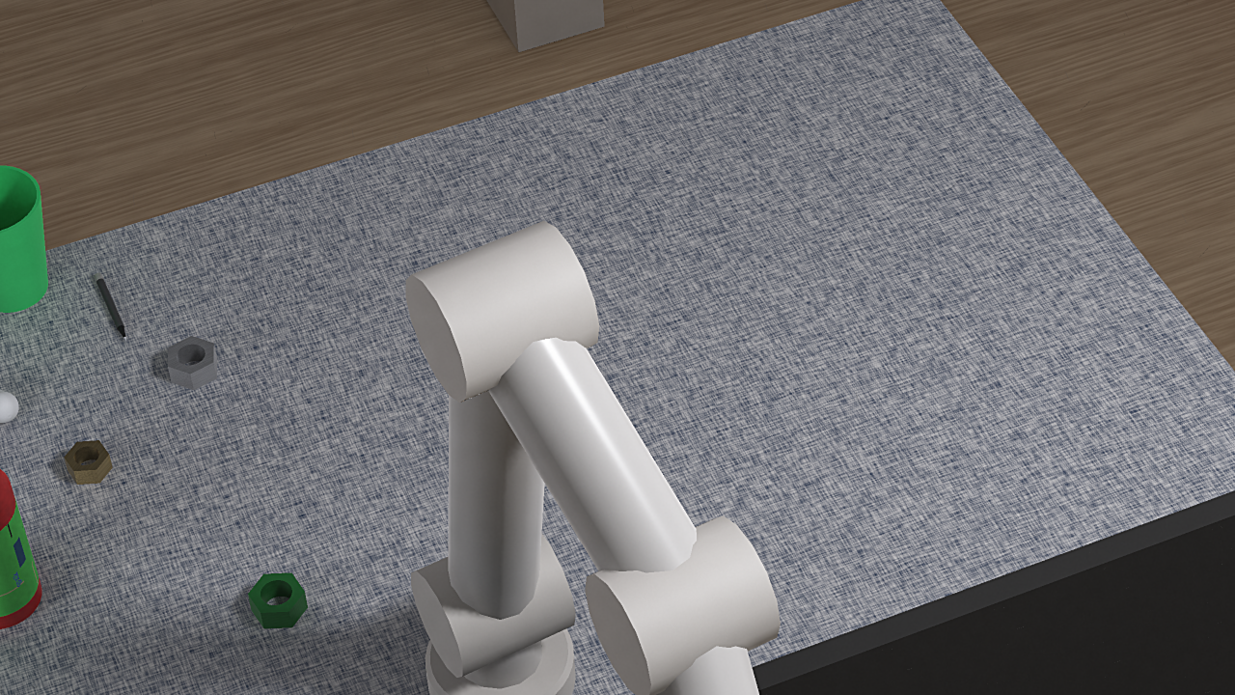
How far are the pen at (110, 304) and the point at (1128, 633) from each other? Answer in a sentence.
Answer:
Measured point to point, the pen at (110, 304) and the point at (1128, 633) are 0.92 m apart.
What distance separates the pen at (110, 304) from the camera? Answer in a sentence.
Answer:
The photo places the pen at (110, 304) at a depth of 2.42 m.
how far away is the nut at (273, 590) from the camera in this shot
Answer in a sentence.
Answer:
Measured from the camera, the nut at (273, 590) is 2.19 m away.
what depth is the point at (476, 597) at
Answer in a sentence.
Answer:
The camera's distance to the point at (476, 597) comes out to 2.00 m.
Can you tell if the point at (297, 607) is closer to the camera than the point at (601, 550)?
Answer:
no
